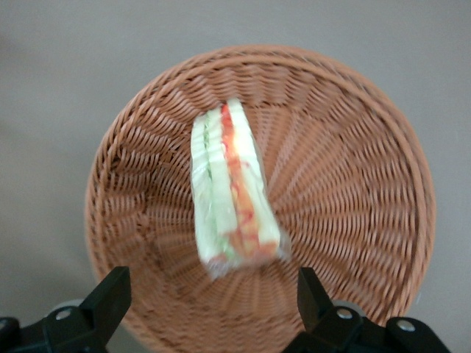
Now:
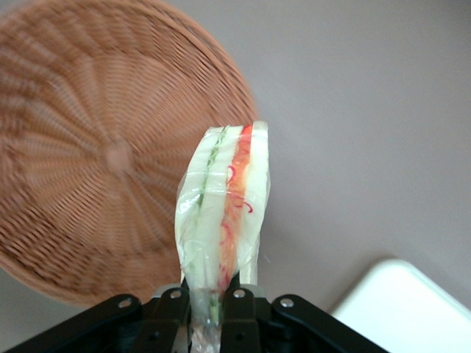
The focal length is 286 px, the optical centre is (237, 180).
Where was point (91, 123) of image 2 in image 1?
hidden
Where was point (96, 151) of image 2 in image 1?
hidden
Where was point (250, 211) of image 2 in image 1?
moved
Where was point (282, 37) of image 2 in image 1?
[418, 60]
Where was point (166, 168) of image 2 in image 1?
[311, 223]
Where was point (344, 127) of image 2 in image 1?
out of view
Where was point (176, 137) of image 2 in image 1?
[318, 188]
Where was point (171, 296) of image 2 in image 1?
on the gripper
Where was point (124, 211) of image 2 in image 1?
[269, 275]
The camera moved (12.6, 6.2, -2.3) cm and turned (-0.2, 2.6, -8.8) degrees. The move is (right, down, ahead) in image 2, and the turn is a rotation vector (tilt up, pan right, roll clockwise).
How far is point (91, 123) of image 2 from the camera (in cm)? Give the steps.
In image 1: hidden, so can't triangulate
Depth ≈ 29.7 cm
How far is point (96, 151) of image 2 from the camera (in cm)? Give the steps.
In image 1: hidden, so can't triangulate
Depth ≈ 30.0 cm
